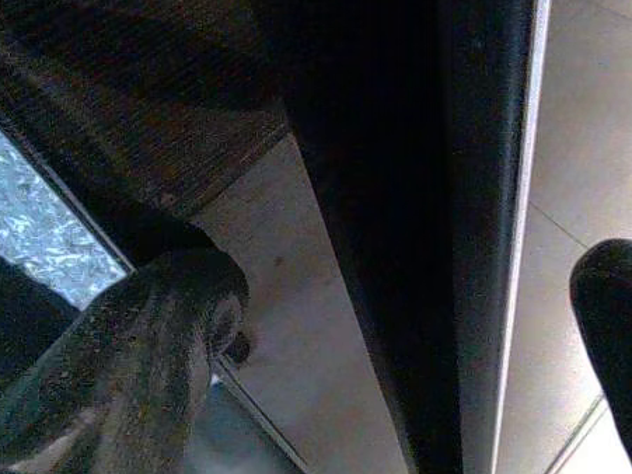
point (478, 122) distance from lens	84 millimetres
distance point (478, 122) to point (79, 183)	63 millimetres
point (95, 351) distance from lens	66 millimetres
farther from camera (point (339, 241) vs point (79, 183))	Point (339, 241)
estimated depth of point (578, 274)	97 millimetres
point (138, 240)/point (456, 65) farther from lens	Point (138, 240)
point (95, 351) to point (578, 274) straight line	77 millimetres
